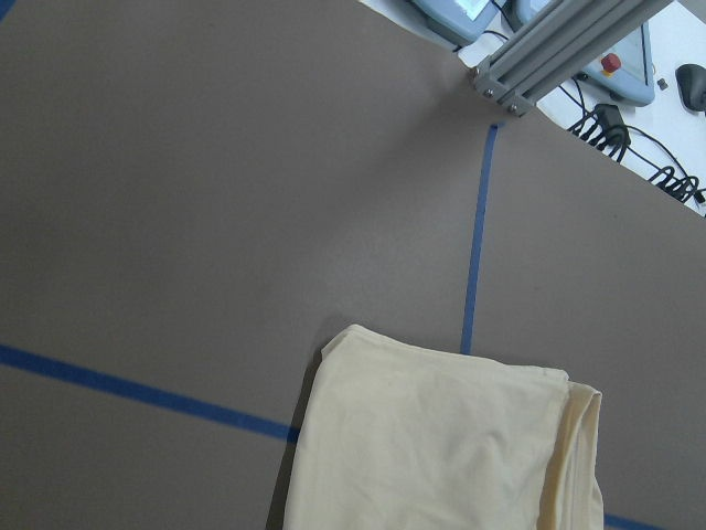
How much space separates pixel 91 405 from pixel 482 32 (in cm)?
66.4

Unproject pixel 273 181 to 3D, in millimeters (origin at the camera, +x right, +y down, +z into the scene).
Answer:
(-61, -65, 388)

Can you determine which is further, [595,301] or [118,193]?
[595,301]

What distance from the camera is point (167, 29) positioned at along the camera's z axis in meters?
0.386

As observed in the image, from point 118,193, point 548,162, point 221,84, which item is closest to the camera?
point 118,193

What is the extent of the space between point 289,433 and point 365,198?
19.5 cm

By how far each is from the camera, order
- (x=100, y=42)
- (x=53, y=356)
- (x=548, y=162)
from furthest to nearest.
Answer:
(x=548, y=162) → (x=100, y=42) → (x=53, y=356)

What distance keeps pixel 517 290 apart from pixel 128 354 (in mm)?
333

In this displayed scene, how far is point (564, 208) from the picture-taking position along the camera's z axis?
0.544 metres

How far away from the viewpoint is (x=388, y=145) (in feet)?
1.491

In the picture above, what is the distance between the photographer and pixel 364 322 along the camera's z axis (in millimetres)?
386

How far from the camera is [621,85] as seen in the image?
0.828 meters

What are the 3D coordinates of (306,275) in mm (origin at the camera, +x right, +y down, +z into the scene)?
(-35, 5, 376)

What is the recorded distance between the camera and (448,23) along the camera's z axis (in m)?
0.677

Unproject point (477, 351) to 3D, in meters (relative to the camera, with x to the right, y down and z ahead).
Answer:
(0.103, 0.070, 0.430)

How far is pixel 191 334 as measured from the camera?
32.5cm

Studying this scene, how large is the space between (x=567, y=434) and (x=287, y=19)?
0.435 metres

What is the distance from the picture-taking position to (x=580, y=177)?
575mm

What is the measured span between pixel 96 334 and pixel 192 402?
69mm

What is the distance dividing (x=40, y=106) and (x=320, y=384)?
0.838ft

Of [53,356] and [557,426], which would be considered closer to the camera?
[53,356]

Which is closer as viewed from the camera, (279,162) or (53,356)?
(53,356)

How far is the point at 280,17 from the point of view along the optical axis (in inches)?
17.40
